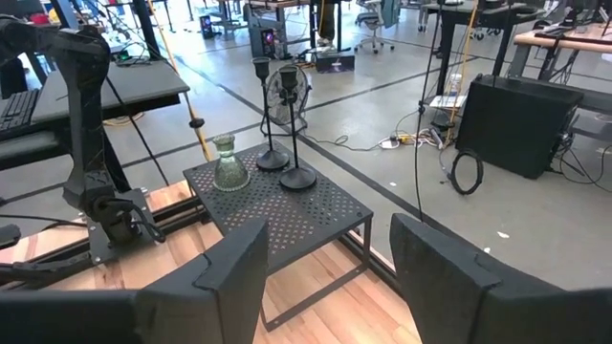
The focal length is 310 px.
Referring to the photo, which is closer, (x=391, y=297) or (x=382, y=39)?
(x=391, y=297)

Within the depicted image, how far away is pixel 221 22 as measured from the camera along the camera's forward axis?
5.677 meters

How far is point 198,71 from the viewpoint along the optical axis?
4736mm

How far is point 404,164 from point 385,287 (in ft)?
6.389

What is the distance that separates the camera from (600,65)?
3.537m

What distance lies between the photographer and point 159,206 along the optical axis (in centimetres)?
74.0

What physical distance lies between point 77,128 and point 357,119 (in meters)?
2.749

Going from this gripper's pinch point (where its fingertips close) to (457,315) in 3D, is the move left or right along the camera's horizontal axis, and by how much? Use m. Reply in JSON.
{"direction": "right", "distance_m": 0.024}

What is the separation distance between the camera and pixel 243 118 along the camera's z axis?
10.410ft

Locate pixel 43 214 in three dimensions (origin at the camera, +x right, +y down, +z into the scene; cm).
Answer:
(-174.2, 27.6, 206.0)

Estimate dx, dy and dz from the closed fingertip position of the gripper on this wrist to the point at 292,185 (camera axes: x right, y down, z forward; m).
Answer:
(-0.030, 0.004, 0.446)

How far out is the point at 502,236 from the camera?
1.713 m

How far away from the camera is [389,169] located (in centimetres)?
232.6

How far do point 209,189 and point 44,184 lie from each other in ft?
8.355

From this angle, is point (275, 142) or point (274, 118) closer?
point (275, 142)

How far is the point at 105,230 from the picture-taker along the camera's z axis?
2.012 ft

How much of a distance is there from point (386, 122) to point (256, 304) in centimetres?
304.3

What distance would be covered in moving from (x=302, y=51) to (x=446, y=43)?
2814 mm

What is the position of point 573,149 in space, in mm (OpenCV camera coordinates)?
(2052, -182, 2333)

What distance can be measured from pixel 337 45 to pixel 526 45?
9.949ft

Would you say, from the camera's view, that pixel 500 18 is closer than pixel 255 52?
Yes

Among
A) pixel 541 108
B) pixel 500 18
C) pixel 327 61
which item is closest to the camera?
pixel 541 108

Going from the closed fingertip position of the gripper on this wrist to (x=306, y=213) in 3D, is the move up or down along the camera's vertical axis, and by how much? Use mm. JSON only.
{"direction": "down", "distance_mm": 47}

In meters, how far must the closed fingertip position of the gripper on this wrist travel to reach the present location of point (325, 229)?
0.371

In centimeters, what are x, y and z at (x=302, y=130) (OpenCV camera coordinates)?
(-0.6, -40.7, 294.0)

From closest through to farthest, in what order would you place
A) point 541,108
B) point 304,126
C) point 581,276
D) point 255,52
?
1. point 581,276
2. point 541,108
3. point 304,126
4. point 255,52

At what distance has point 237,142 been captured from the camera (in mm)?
2754
